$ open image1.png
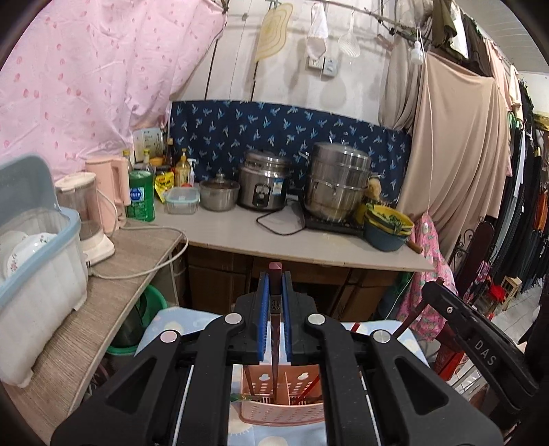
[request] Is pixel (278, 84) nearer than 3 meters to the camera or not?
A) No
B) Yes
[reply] B
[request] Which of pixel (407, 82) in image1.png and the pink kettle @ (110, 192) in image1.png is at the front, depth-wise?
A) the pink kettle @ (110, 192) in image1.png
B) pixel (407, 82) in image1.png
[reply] A
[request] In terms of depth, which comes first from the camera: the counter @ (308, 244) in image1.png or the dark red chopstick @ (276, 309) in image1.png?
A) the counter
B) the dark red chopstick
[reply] B
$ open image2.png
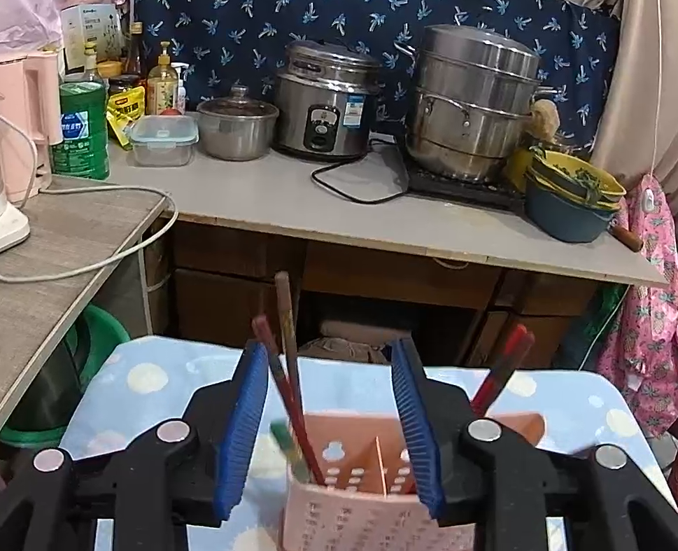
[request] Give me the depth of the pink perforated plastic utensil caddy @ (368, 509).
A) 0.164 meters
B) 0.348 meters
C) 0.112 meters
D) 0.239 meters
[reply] D
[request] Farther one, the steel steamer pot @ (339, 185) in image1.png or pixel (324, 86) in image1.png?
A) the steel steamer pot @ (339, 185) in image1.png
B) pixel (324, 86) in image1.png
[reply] B
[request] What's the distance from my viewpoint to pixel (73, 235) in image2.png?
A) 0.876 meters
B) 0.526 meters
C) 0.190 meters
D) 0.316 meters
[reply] B
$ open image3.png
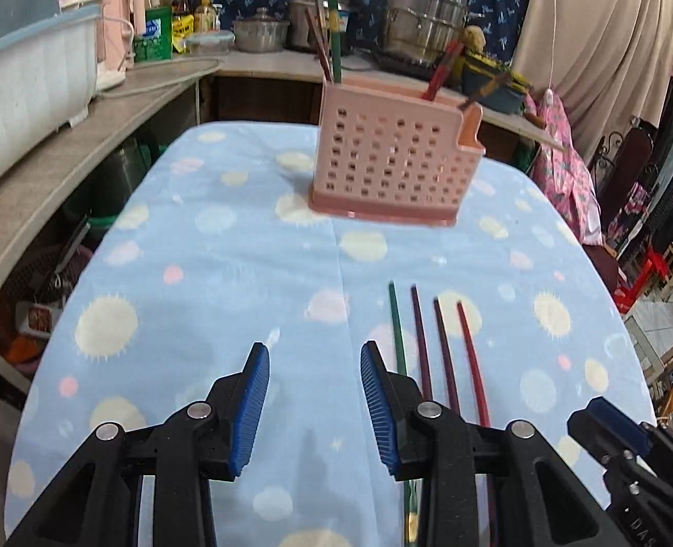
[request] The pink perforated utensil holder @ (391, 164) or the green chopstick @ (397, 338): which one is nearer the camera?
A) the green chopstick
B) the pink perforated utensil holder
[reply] A
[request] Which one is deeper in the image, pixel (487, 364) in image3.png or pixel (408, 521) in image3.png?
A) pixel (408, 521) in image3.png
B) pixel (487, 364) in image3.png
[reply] B
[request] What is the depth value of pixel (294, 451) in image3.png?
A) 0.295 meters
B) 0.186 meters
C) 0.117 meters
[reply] B
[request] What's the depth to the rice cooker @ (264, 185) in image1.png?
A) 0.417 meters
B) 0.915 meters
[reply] B
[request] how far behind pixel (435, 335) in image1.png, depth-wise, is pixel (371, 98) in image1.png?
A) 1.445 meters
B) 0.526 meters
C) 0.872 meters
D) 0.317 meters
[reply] D
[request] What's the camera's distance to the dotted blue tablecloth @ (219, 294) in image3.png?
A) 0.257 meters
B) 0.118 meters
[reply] A
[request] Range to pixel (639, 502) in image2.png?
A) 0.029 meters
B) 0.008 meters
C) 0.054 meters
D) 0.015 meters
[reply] C
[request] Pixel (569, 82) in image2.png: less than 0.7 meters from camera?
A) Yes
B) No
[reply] B
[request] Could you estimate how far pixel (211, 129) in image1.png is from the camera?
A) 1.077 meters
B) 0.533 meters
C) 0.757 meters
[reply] A
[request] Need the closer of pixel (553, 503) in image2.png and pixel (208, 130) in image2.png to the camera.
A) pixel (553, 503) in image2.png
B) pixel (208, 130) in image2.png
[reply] A
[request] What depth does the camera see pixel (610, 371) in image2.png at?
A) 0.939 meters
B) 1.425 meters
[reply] A
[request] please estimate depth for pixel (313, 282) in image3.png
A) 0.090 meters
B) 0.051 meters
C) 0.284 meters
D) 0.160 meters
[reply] C
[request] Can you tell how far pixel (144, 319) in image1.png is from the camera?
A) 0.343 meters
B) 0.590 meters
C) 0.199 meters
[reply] B
